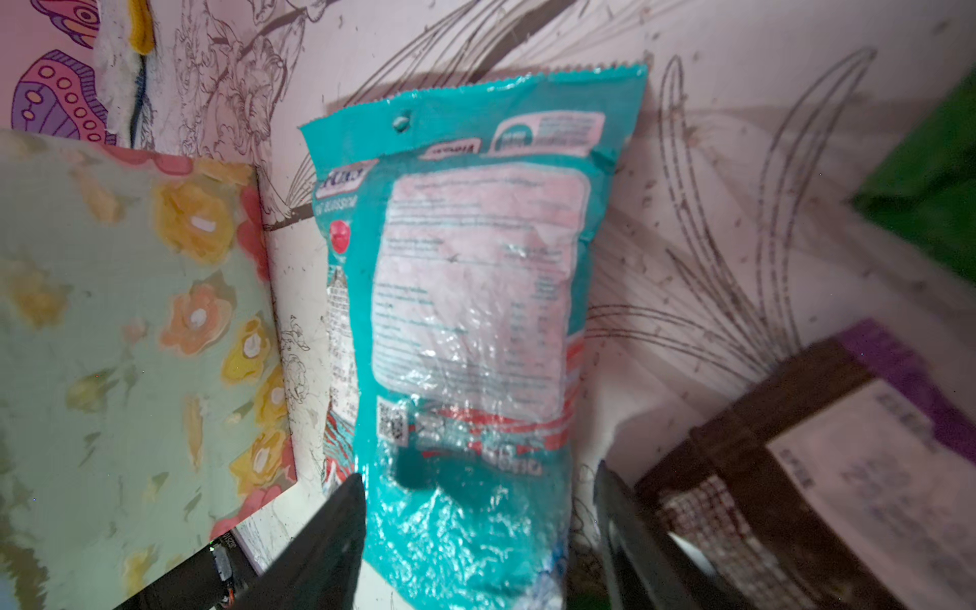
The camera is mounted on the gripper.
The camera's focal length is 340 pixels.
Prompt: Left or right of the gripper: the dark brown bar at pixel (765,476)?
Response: right

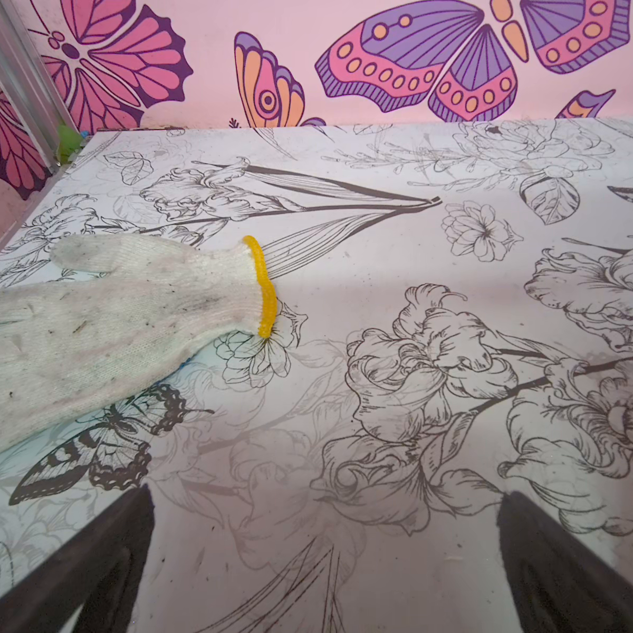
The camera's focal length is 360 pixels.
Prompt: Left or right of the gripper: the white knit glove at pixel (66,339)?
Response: left

